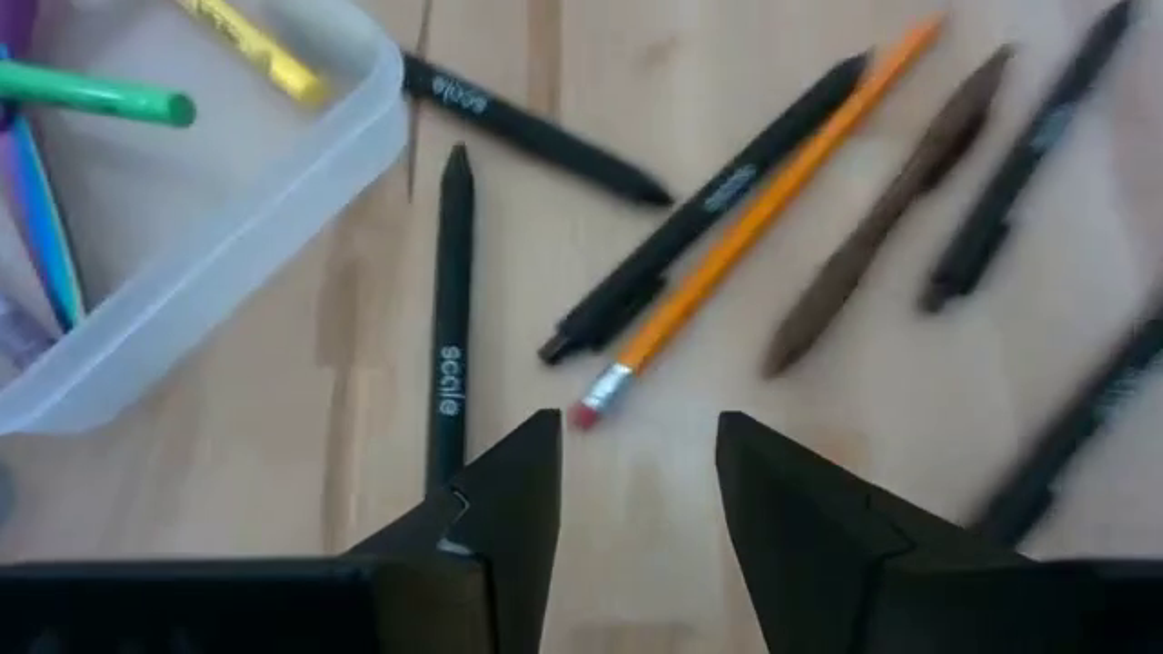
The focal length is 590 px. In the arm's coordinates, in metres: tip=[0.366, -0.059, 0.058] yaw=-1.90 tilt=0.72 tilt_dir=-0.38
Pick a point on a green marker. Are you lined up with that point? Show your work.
Green marker: pixel (131, 100)
Going straight down, the gripper lands at: (615, 473)
Error right in the picture ~ -0.129 m
Error up in the picture ~ 0.090 m
Picture right, in the arm's axes = (cos(yaw), sin(yaw)) = (cos(-1.90), sin(-1.90)) = (-0.323, -0.946)
Picture up, in the arm's axes = (-sin(yaw), cos(yaw)) = (0.946, -0.323)
Move = error right * picture right + error up * picture up = -0.129 * (-0.323, -0.946) + 0.090 * (0.946, -0.323) = (0.127, 0.093) m
Goal = tip + move = (0.366, -0.059) + (0.127, 0.093) = (0.493, 0.034) m
Length of the move = sqrt(0.127**2 + 0.093**2) = 0.157 m
Lined up (within 0.02 m)? 0.157 >= 0.02, so no
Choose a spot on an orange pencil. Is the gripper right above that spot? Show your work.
Orange pencil: pixel (709, 275)
Going straight down, the gripper lands at: (615, 473)
Error right in the picture ~ 0.027 m
Error up in the picture ~ 0.056 m
Picture right, in the arm's axes = (cos(yaw), sin(yaw)) = (cos(-1.90), sin(-1.90)) = (-0.323, -0.946)
Picture up, in the arm's axes = (-sin(yaw), cos(yaw)) = (0.946, -0.323)
Move = error right * picture right + error up * picture up = 0.027 * (-0.323, -0.946) + 0.056 * (0.946, -0.323) = (0.044, -0.044) m
Goal = tip + move = (0.366, -0.059) + (0.044, -0.044) = (0.410, -0.103) m
Length of the move = sqrt(0.044**2 + (-0.044)**2) = 0.062 m
Lined up (within 0.02 m)? 0.062 >= 0.02, so no
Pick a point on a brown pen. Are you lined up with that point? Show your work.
Brown pen: pixel (954, 129)
Going straight down, the gripper lands at: (615, 473)
Error right in the picture ~ 0.109 m
Error up in the picture ~ 0.107 m
Picture right, in the arm's axes = (cos(yaw), sin(yaw)) = (cos(-1.90), sin(-1.90)) = (-0.323, -0.946)
Picture up, in the arm's axes = (-sin(yaw), cos(yaw)) = (0.946, -0.323)
Move = error right * picture right + error up * picture up = 0.109 * (-0.323, -0.946) + 0.107 * (0.946, -0.323) = (0.066, -0.138) m
Goal = tip + move = (0.366, -0.059) + (0.066, -0.138) = (0.432, -0.197) m
Length of the move = sqrt(0.066**2 + (-0.138)**2) = 0.153 m
Lined up (within 0.02 m)? 0.153 >= 0.02, so no
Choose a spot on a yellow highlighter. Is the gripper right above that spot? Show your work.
Yellow highlighter: pixel (260, 48)
Going straight down, the gripper lands at: (615, 473)
Error right in the picture ~ -0.110 m
Error up in the picture ~ 0.125 m
Picture right, in the arm's axes = (cos(yaw), sin(yaw)) = (cos(-1.90), sin(-1.90)) = (-0.323, -0.946)
Picture up, in the arm's axes = (-sin(yaw), cos(yaw)) = (0.946, -0.323)
Move = error right * picture right + error up * picture up = -0.110 * (-0.323, -0.946) + 0.125 * (0.946, -0.323) = (0.154, 0.064) m
Goal = tip + move = (0.366, -0.059) + (0.154, 0.064) = (0.520, 0.005) m
Length of the move = sqrt(0.154**2 + 0.064**2) = 0.167 m
Lined up (within 0.02 m)? 0.167 >= 0.02, so no
